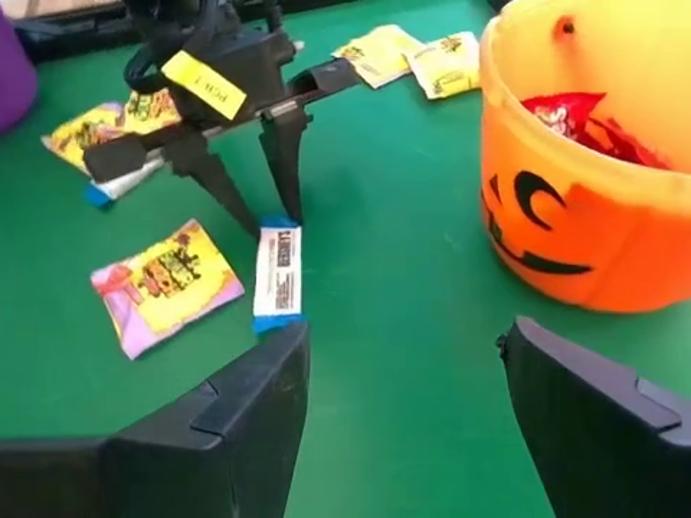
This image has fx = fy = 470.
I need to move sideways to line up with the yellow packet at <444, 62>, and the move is 6.1 cm right.
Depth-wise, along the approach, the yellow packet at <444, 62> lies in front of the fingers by 38.2 cm.
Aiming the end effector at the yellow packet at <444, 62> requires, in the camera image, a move up.
